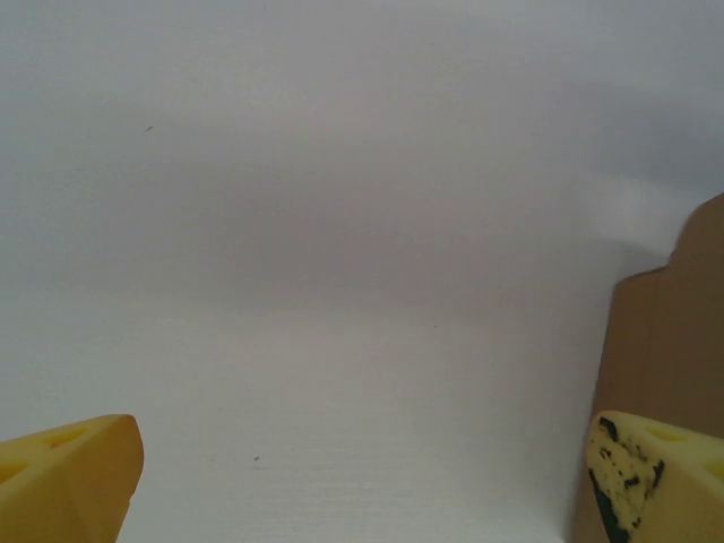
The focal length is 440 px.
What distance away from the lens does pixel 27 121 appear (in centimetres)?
22.4

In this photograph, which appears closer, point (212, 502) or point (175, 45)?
point (212, 502)

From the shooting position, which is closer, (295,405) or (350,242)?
(295,405)

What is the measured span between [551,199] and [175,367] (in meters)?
0.233

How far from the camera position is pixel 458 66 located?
28.2cm

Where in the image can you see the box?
[668,341]

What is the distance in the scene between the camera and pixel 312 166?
24.8cm

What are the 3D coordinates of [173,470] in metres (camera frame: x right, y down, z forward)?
(-0.084, 0.091, 0.202)

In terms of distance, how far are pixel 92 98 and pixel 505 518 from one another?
1.006ft

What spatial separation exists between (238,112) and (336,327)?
0.131m

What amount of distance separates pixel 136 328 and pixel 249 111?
0.429ft

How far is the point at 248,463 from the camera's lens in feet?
0.682

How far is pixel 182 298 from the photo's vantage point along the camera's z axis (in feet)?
0.719

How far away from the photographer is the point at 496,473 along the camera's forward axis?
0.749ft

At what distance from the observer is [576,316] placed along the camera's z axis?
257 mm

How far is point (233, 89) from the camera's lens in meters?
0.249

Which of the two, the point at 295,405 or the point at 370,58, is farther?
the point at 370,58

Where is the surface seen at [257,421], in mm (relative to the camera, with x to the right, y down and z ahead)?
(-48, 72, 213)
